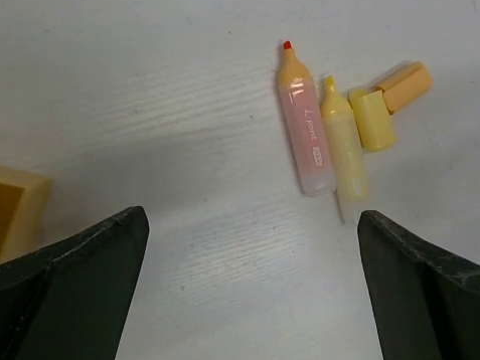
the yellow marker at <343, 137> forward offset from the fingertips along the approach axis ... 4 in
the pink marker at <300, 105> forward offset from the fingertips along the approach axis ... 5 in
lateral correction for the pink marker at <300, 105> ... 1 in to the right
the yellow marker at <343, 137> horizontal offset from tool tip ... 2 in to the right
